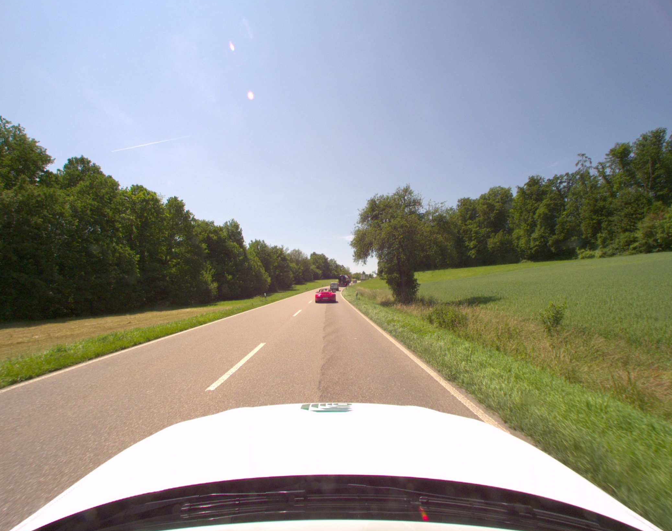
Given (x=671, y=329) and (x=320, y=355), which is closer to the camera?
(x=320, y=355)

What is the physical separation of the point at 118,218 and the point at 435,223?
139 ft

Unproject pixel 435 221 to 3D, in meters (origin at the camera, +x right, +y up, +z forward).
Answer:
(8.86, 3.84, 28.95)

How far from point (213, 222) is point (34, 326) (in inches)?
2107

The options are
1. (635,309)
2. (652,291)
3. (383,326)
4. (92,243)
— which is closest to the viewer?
(383,326)

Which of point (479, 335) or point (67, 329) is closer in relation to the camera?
point (479, 335)

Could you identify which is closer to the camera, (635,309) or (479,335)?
(479,335)

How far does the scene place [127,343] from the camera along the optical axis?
8.50 metres

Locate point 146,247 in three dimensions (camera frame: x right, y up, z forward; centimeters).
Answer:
(-2856, 263, 4622)

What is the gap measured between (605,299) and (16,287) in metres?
45.3

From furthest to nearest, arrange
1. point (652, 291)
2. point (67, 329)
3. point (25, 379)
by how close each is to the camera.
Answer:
point (67, 329) > point (652, 291) > point (25, 379)

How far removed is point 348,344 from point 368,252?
21.0 metres

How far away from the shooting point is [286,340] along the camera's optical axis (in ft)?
28.4

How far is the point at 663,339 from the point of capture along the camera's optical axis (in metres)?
10.3

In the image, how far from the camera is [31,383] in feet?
16.7

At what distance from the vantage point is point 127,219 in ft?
152

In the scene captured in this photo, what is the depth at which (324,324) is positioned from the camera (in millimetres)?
12239

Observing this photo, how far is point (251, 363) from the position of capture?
20.1 feet

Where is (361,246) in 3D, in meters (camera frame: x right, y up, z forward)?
(2.45, 1.78, 31.19)

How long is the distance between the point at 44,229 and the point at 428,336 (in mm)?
40533

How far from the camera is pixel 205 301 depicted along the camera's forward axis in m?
57.4

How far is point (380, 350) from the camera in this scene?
7.16 metres

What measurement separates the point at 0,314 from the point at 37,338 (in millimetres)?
17438
